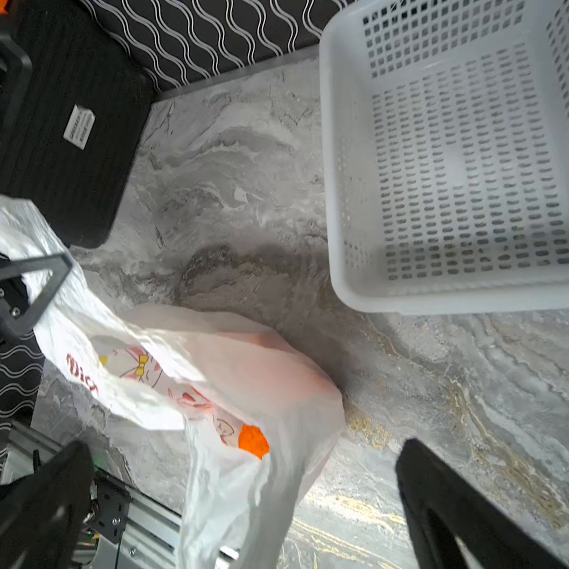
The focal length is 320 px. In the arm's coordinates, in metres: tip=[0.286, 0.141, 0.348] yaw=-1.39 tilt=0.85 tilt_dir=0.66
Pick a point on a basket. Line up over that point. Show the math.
Basket: at (522, 174)
Going straight down, the gripper lands at: (378, 394)
Gap right in the image: about 0.174 m
Gap up in the image: about 0.227 m
Image right, in the arm's axes = (cos(yaw), sin(yaw)) = (cos(-1.39), sin(-1.39)) = (0.180, -0.984)
Image up, in the arm's axes = (-sin(yaw), cos(yaw)) = (0.984, 0.180)
Move = gap right * image right + gap up * image up = 0.174 * (0.180, -0.984) + 0.227 * (0.984, 0.180) = (0.255, -0.130) m
Goal = tip + move = (0.286, 0.141) + (0.255, -0.130) = (0.541, 0.011) m
Distance to move = sqrt(0.255^2 + (-0.130)^2) = 0.286 m
Lined up before moving (within 0.02 m)? 0.286 >= 0.02, so no
